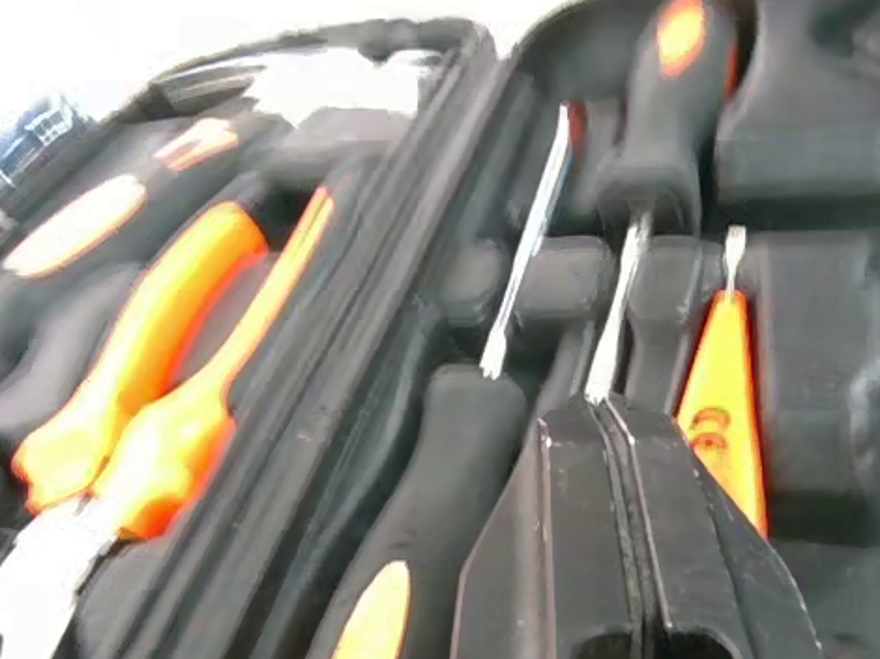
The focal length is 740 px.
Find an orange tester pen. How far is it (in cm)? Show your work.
Position in the image: (721, 399)
Endpoints: (687, 386), (756, 381)
Apparent size = √((756 - 687)² + (386 - 381)²) = 69 px
Actual size ≈ 1.1 cm
Distance from the camera = focal length × actual size / apparent size = 740 × 1.1 / 69 = 11.8 cm
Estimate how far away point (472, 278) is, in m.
0.151
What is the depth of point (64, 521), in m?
0.128
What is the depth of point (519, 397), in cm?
13.0
